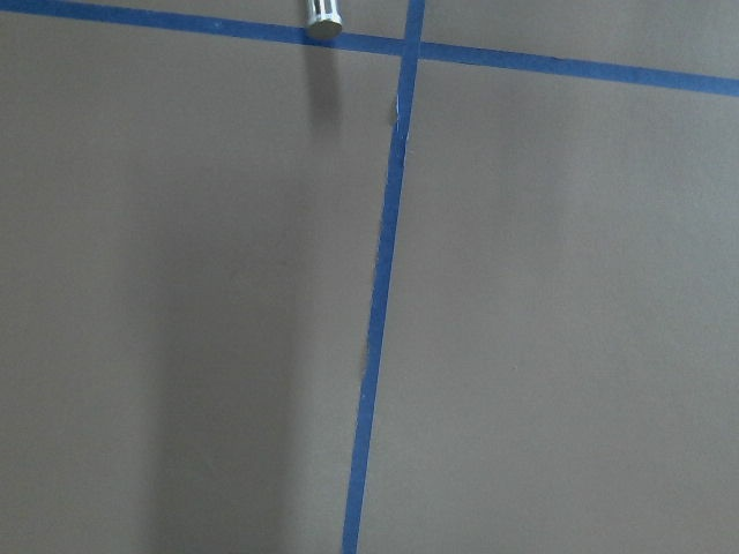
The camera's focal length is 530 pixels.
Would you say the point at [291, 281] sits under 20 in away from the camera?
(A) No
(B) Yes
(B)
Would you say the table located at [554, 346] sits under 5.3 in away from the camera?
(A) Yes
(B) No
(B)
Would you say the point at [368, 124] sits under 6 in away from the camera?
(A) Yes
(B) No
(B)
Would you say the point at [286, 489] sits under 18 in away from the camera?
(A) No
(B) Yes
(B)
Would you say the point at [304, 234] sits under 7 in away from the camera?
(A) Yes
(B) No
(B)
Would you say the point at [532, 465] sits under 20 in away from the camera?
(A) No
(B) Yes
(B)
